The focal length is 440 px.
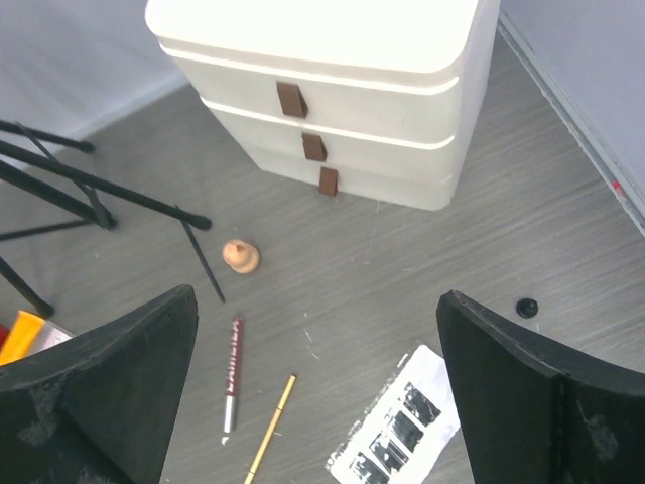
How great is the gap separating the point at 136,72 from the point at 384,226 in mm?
452

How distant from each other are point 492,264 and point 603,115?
0.22 metres

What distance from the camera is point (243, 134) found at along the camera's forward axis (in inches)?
19.44

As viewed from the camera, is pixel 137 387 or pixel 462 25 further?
pixel 462 25

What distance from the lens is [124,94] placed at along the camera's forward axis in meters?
0.69

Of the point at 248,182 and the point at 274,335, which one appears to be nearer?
the point at 274,335

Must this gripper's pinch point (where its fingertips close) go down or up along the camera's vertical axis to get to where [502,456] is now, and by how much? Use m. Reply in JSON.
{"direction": "down", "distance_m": 0.028}

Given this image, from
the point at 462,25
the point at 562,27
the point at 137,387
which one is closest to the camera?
the point at 137,387

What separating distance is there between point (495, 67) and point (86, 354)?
1.951 feet

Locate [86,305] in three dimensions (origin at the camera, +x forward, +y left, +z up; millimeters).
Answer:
(600, 327, -87)

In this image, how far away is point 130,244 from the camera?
612mm

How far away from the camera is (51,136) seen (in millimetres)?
591

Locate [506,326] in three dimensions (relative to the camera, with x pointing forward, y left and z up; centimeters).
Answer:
(10.7, -4.5, -2.1)

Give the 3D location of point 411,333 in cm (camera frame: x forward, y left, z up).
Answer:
(48.3, -9.9, -10.2)

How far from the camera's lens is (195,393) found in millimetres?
524

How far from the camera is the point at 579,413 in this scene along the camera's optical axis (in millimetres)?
67

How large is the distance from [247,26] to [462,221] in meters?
0.31

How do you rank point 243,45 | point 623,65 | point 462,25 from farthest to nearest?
point 623,65 → point 243,45 → point 462,25

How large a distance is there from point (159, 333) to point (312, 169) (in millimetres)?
421

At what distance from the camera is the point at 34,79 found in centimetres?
61.9

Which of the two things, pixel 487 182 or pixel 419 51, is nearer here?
pixel 419 51

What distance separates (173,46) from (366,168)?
0.706 feet

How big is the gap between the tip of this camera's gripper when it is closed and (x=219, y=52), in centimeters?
28.4

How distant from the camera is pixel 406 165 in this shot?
1.392ft

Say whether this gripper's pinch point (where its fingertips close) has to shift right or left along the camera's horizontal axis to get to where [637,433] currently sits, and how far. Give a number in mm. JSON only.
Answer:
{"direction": "right", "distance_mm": 43}

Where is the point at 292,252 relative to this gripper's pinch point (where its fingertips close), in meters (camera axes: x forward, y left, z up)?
(0.399, 0.035, 0.007)

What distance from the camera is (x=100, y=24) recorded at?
58.4cm
